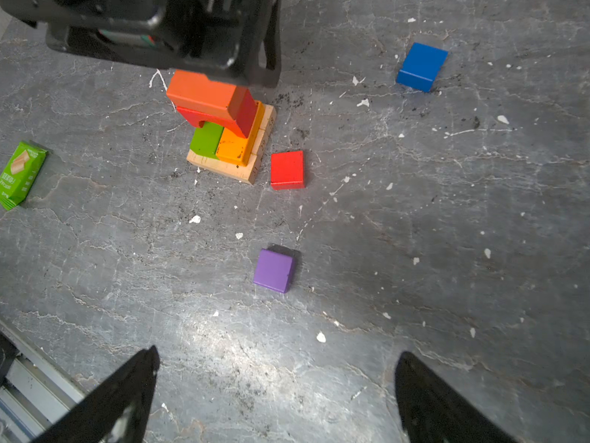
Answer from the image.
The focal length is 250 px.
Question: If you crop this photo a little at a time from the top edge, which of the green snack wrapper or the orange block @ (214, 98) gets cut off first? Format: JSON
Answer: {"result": "the orange block"}

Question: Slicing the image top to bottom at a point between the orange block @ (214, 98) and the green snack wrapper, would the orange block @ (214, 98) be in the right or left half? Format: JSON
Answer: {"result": "right"}

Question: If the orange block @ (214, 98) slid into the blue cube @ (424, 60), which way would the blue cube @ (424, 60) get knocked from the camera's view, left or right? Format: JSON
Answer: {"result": "right"}

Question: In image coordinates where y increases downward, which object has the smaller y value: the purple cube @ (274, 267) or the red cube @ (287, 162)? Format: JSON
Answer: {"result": "the red cube"}

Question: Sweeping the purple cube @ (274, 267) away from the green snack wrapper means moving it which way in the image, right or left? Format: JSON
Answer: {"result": "right"}

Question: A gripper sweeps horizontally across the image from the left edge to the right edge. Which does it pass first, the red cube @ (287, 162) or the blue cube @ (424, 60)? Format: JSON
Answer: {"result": "the red cube"}

